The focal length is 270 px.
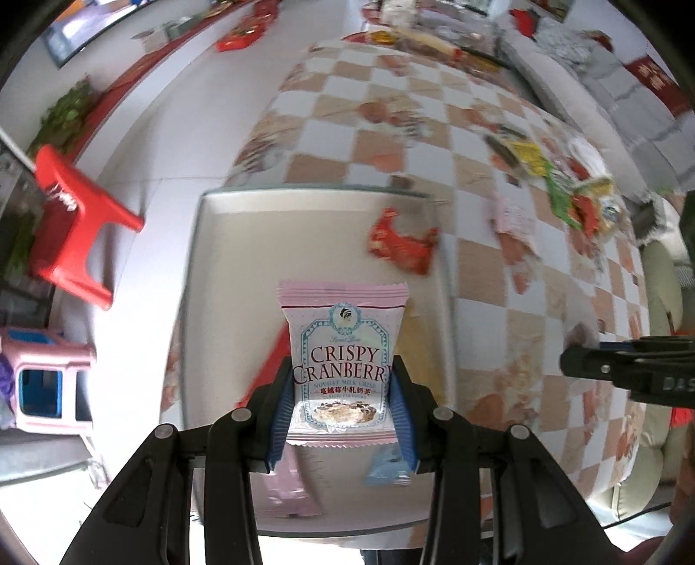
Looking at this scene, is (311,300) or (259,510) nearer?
(311,300)

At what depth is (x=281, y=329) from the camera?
8.45 inches

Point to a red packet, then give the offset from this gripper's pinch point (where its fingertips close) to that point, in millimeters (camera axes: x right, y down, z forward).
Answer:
[402, 246], offset (51, -77, 87)

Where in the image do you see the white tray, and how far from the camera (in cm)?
(243, 244), 23.1 cm

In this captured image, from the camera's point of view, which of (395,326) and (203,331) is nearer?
(395,326)

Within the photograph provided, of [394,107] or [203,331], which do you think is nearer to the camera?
[203,331]

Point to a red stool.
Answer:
[74,226]

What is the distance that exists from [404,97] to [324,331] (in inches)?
15.53

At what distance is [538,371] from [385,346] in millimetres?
237

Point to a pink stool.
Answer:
(44,383)

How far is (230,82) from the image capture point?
42.66 inches

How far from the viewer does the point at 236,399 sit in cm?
19.7

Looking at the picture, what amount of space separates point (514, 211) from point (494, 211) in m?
0.026

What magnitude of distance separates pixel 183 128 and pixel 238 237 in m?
1.281

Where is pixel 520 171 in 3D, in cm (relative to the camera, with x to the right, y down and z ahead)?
(26.4, -18.6, 29.7)

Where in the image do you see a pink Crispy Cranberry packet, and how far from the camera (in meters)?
[343,348], 0.108 meters

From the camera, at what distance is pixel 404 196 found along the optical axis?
230 mm

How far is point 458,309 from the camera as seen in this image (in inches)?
9.36

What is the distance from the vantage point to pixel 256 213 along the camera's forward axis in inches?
9.42

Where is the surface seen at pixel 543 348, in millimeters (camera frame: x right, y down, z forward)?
(226, 58, 232)

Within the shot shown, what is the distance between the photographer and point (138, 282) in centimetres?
78.1

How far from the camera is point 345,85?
31.2 cm
